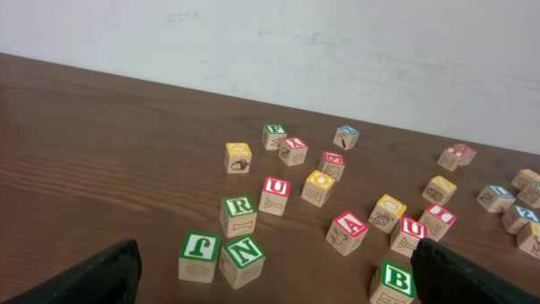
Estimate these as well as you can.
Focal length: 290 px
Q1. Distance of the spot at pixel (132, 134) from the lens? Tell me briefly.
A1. The camera sees the spot at pixel (132, 134) at a depth of 16.7 in.

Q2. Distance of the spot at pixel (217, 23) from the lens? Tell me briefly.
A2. The camera sees the spot at pixel (217, 23) at a depth of 21.1 in.

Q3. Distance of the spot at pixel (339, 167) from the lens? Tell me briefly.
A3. The camera sees the spot at pixel (339, 167) at a depth of 16.0 in.

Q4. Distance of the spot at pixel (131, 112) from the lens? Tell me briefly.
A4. The camera sees the spot at pixel (131, 112) at a depth of 18.8 in.

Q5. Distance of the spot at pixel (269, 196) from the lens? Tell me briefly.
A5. The camera sees the spot at pixel (269, 196) at a depth of 12.9 in.

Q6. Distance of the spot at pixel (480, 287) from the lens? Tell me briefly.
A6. The camera sees the spot at pixel (480, 287) at a depth of 2.5 in.

